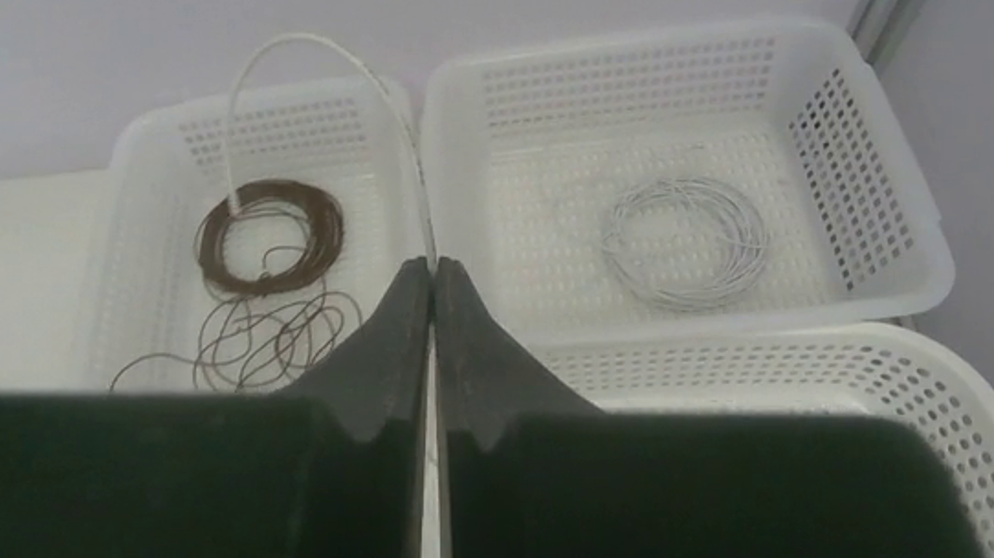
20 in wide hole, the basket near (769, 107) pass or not Yes
